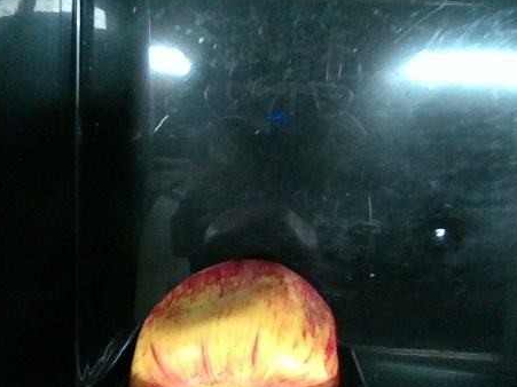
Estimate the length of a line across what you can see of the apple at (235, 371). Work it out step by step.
Physical size ≈ 6.0 cm
Edges: (131, 371), (338, 371)
Size in the image = 338 - 131 = 207 px
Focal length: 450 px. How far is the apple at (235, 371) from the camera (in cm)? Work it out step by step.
Distance from the camera = focal length * physical size / size in the image = 450 * 6.0 / 207 = 13.0 cm
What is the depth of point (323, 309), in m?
0.15
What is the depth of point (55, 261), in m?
0.19
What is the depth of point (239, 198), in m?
0.18
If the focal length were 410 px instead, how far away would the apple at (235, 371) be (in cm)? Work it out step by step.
Distance from the camera = focal length * physical size / size in the image = 410 * 6.0 / 207 = 11.9 cm
